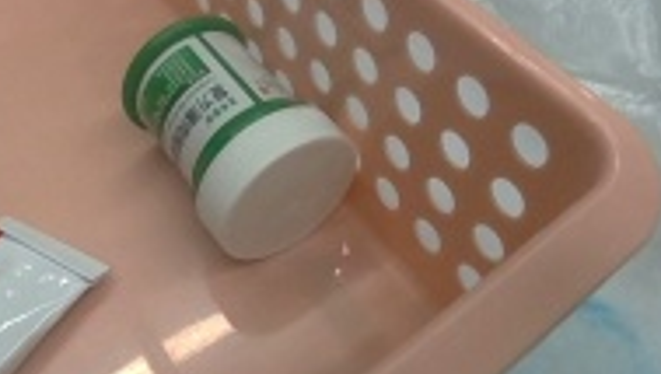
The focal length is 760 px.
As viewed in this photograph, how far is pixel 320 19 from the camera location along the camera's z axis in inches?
7.05

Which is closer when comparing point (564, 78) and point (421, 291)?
point (564, 78)

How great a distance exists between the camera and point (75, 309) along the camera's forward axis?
0.190 meters

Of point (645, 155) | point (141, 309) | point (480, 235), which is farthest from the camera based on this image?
point (141, 309)

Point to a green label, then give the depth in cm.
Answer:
(194, 106), 18.5 cm

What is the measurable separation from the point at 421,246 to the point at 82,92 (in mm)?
117

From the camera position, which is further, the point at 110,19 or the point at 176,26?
the point at 110,19

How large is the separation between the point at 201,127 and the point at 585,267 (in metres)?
0.102

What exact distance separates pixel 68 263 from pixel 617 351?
0.451 feet

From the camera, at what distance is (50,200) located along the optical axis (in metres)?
0.208

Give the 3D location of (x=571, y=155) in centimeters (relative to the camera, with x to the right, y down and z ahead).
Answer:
(4.2, -0.6, 13.3)

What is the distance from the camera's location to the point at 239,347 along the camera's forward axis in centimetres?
18.6

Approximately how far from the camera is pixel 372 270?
20.0 cm

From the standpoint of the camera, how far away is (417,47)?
15.5cm

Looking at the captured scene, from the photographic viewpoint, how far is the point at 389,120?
0.174 m

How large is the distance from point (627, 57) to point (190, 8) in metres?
0.146

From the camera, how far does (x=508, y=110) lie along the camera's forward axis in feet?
0.464

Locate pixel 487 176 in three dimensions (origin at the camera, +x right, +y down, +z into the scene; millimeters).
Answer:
(31, -2, 155)
